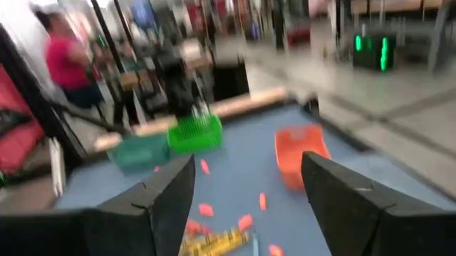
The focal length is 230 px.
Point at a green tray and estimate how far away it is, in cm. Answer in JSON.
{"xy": [195, 135], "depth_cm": 69.1}
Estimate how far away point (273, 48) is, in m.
4.875
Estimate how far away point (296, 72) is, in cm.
373.4
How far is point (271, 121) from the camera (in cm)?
70.9
